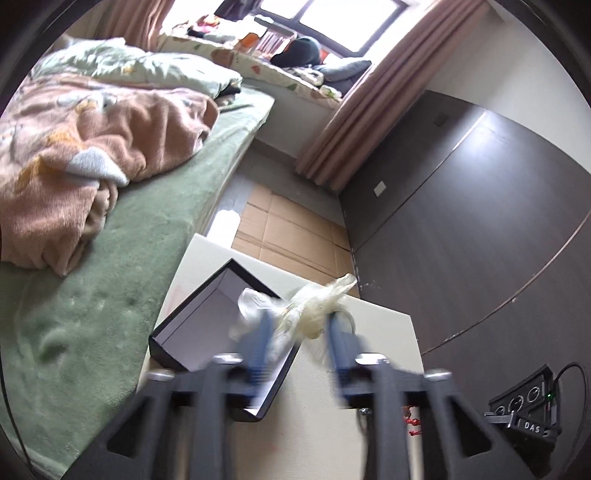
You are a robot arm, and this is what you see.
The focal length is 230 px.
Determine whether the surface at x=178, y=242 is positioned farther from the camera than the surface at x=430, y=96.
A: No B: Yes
A
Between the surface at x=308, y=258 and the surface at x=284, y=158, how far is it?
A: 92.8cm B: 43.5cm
A
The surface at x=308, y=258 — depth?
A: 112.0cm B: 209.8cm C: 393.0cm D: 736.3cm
A
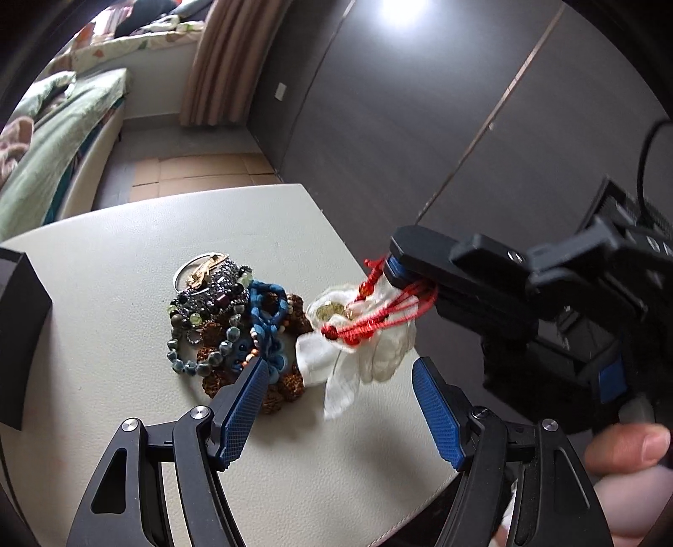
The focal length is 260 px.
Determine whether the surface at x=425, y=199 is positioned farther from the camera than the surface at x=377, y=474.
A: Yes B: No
A
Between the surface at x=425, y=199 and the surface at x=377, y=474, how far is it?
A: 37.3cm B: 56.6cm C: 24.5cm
B
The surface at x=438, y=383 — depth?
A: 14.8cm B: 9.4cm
B
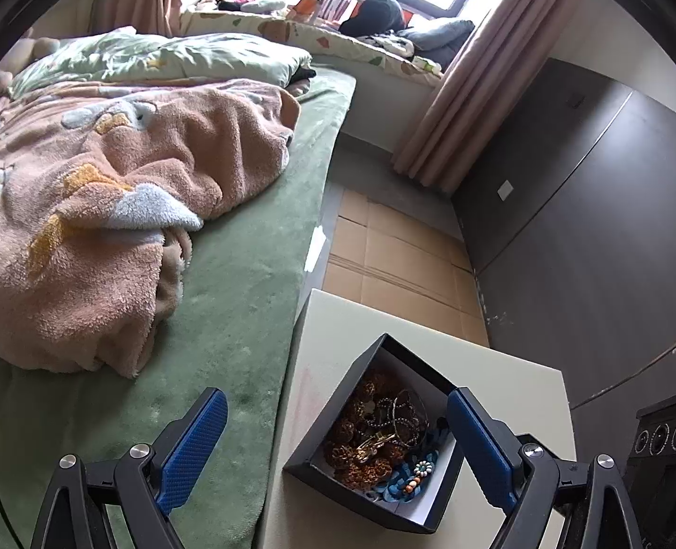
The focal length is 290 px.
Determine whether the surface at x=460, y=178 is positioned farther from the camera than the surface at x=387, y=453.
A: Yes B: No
A
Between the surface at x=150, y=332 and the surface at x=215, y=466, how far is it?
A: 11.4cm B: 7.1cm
A
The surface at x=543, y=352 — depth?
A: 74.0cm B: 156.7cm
A
